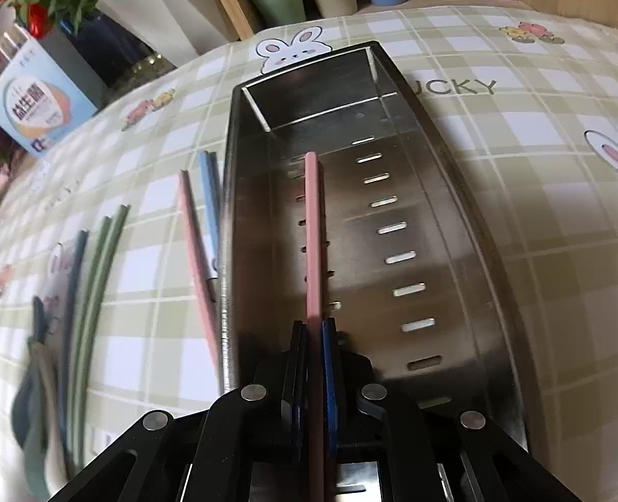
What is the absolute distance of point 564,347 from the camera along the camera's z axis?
9.4cm

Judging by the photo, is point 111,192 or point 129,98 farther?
point 129,98

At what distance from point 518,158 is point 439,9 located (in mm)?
250

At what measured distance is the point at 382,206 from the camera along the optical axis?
0.495ft

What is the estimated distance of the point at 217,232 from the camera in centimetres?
17.4

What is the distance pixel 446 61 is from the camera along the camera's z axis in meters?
0.20

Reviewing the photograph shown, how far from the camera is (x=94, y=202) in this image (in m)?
0.25

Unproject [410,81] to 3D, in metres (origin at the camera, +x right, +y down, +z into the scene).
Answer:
(0.073, -0.123, 0.195)

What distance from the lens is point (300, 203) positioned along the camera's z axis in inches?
6.51

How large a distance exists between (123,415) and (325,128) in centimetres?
21.5

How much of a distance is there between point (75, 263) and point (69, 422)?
0.13 metres

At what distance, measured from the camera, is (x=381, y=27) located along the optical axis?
0.827ft

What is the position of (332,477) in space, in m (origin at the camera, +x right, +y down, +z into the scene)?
(0.009, 0.086, 0.096)

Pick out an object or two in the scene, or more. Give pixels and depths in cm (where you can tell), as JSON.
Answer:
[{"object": "slotted metal tray", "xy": [445, 235]}, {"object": "pink chopstick", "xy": [313, 225], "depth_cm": 15.1}]

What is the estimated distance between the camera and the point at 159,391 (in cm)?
14.1

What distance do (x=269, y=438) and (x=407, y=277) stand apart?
0.294ft

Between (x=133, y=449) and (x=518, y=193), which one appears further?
(x=518, y=193)

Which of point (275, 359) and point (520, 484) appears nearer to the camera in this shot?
point (520, 484)
